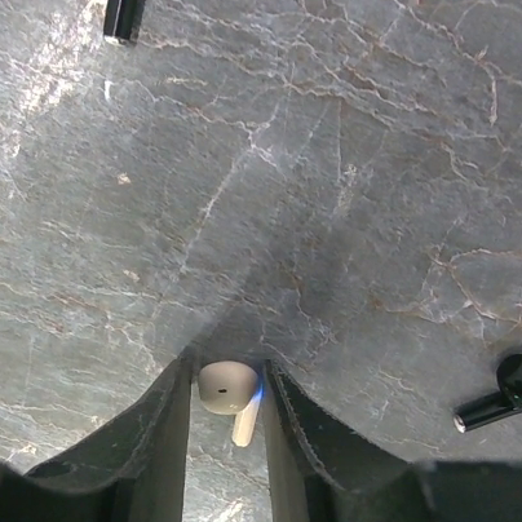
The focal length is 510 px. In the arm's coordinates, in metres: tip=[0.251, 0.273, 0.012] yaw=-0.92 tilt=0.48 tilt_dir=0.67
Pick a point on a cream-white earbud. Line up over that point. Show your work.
Cream-white earbud: pixel (228, 384)
Spot straight below the gripper: (226, 372)
Error right in the picture ≈ 0.000 m
Error up in the picture ≈ -0.002 m
Picture right, in the arm's axes = (cos(yaw), sin(yaw)) = (cos(-0.92), sin(-0.92)) = (0.606, -0.796)
Picture up, in the arm's axes = (-sin(yaw), cos(yaw)) = (0.796, 0.606)
Move = error right × picture right + error up × picture up = 0.000 × (0.606, -0.796) + (-0.002) × (0.796, 0.606) = (-0.002, -0.001) m
Goal = tip + move = (0.251, 0.273) + (-0.002, -0.001) = (0.249, 0.272) m
Distance to move = √((-0.002)² + (-0.001)²) = 0.002 m
Already lined up (within 0.02 m)? 0.002 < 0.02, so yes
